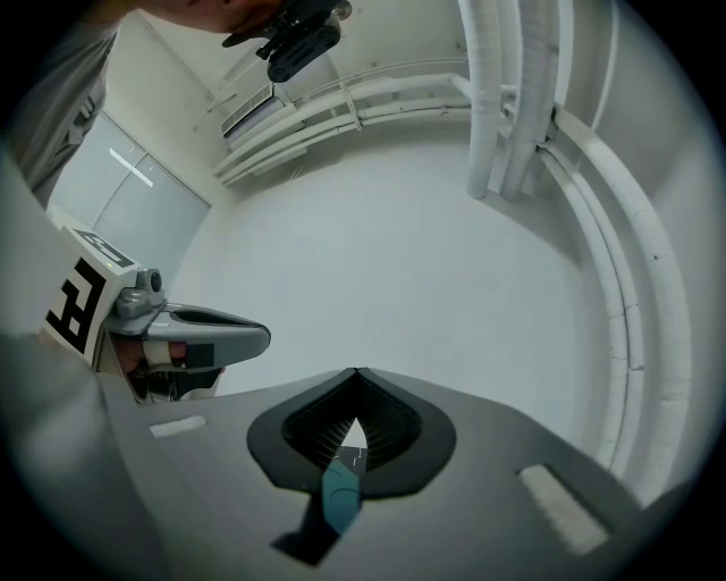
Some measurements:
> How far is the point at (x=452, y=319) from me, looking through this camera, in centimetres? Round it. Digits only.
64
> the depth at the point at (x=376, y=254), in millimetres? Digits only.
872
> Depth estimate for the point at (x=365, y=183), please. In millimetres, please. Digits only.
1140
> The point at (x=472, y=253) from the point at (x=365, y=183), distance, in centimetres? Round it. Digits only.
88
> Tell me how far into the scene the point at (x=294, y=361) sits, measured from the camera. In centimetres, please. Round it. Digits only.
79
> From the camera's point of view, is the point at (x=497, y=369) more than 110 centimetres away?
no
